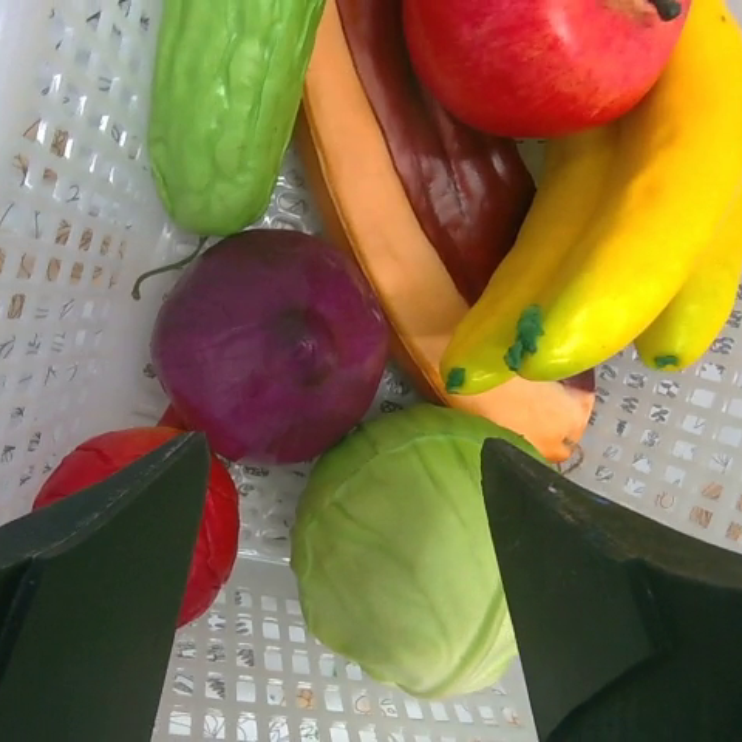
* **the pale green cabbage fingertip range:** 1.9 in
* **fingertips to the green cucumber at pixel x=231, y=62:** 4.2 in
* **fingertips to the red apple at pixel x=520, y=68 along approach axis:** 3.2 in
* **remaining TCP advance to the small red tomato at pixel x=104, y=455:** 0.7 in
* **range to the white basket at pixel x=8, y=333 from gripper tips:** 3.4 in
